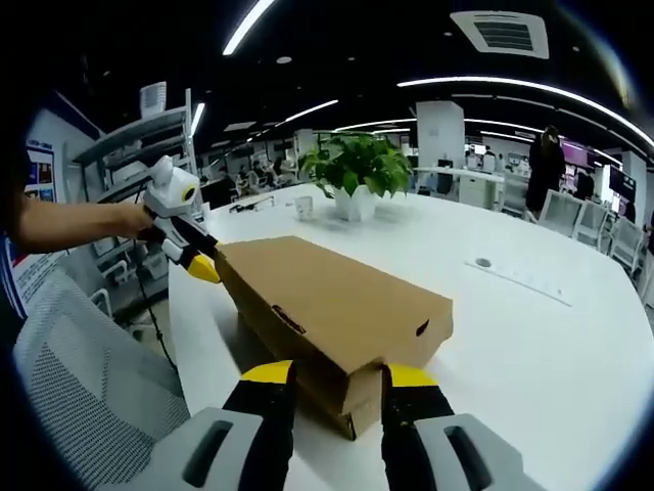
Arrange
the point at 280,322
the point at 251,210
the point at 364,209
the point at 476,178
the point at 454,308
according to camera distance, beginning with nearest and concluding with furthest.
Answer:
the point at 280,322 < the point at 454,308 < the point at 364,209 < the point at 251,210 < the point at 476,178

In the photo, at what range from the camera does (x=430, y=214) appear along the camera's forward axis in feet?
2.515

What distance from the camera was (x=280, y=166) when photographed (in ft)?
17.663

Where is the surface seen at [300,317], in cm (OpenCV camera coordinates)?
(-2.3, 3.5, 13.3)

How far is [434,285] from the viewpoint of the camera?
373 mm

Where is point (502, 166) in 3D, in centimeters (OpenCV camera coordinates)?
(442.5, -259.1, 410.8)

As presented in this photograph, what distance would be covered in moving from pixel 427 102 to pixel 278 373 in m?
6.261

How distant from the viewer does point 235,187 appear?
4919 millimetres

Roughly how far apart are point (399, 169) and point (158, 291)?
2.296 meters

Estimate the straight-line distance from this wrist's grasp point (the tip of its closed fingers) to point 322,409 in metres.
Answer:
0.125

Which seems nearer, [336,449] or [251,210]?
[336,449]

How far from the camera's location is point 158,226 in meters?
0.213

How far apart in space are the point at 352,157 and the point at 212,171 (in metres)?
6.324

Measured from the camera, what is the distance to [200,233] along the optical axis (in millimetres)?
297

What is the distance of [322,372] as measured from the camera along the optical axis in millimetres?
107

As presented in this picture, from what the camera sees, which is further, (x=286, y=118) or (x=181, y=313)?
(x=286, y=118)

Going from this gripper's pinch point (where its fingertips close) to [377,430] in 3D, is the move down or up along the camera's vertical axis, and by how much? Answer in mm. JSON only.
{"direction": "down", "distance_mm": 113}

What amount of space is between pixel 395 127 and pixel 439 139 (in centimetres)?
139.2

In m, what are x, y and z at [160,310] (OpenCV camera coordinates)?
(-1.689, 0.456, 1.533)

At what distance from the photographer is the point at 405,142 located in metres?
5.170

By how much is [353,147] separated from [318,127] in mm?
6351

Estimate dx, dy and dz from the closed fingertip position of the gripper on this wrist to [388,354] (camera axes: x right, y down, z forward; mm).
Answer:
(17, -5, -19)

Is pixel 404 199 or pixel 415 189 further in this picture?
pixel 415 189

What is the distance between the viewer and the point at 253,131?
528.0 cm

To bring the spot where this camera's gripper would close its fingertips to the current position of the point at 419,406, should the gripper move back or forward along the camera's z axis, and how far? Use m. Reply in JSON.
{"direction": "back", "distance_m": 0.062}

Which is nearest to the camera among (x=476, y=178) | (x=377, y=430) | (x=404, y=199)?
(x=377, y=430)

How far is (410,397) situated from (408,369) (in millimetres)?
24
